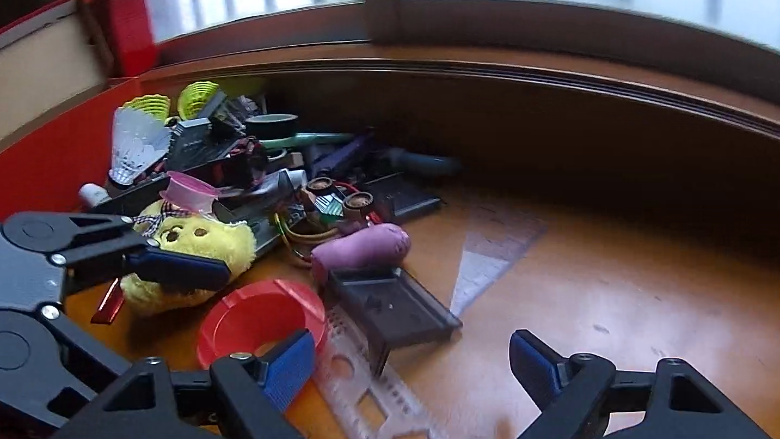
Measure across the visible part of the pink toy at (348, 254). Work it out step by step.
Actual size ≈ 5.9 cm
Edge pixels: (312, 263), (409, 239)
Size in the image = √((409 − 312)² + (263 − 239)²) = 100 px
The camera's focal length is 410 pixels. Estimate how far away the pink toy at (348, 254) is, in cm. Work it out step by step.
Distance from the camera = focal length × actual size / size in the image = 410 × 5.9 / 100 = 24.2 cm
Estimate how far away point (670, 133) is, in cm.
23.5
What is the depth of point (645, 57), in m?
0.296
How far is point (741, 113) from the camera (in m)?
0.209
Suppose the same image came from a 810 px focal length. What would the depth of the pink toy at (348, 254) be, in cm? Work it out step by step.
Distance from the camera = focal length × actual size / size in the image = 810 × 5.9 / 100 = 47.8 cm
